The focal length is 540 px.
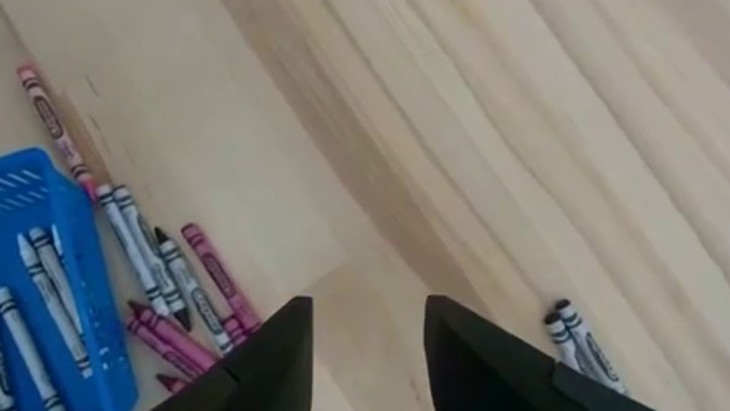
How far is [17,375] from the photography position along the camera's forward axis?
0.288 meters

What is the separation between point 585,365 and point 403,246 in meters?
0.113

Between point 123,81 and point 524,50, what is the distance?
0.761ft

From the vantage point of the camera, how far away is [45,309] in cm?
29.1

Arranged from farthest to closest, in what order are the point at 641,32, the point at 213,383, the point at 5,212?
the point at 641,32 > the point at 5,212 > the point at 213,383

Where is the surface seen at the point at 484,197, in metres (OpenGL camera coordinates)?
(0.065, 0.004, -0.303)

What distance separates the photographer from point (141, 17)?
12.26 inches

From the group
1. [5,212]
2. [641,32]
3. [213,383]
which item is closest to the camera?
[213,383]

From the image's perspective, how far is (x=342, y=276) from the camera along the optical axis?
0.298 metres

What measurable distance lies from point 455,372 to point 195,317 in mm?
237

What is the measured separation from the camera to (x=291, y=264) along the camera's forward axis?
11.75 inches

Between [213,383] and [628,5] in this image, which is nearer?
[213,383]

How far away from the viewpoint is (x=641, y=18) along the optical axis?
31.2 cm

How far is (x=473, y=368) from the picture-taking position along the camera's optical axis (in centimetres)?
8.1

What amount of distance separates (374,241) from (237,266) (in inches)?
3.09

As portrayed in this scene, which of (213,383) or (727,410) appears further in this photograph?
(727,410)

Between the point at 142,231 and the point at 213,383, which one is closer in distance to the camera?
the point at 213,383

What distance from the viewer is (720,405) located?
29.3cm

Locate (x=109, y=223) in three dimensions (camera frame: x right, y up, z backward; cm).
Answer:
(-14.8, -1.1, -29.9)

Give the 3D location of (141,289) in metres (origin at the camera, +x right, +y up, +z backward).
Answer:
(-0.128, -0.048, -0.296)

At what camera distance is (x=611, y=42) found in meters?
0.311

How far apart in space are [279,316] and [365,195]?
213mm

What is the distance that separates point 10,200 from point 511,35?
11.56 inches
